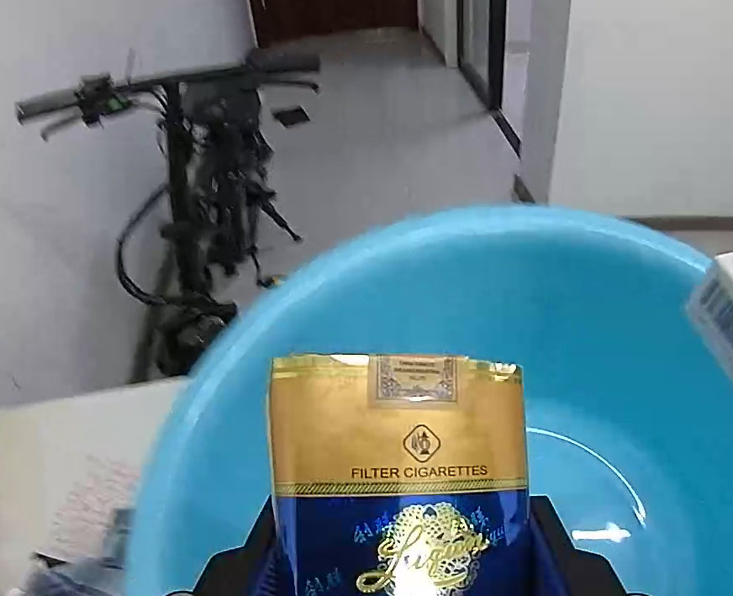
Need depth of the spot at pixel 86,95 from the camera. 63.7 cm.
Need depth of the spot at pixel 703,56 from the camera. 116.0 cm.
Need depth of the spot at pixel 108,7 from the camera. 126.8 cm.
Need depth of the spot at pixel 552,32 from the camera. 125.7 cm.
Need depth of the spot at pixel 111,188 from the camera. 132.3 cm.
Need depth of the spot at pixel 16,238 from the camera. 87.3 cm.
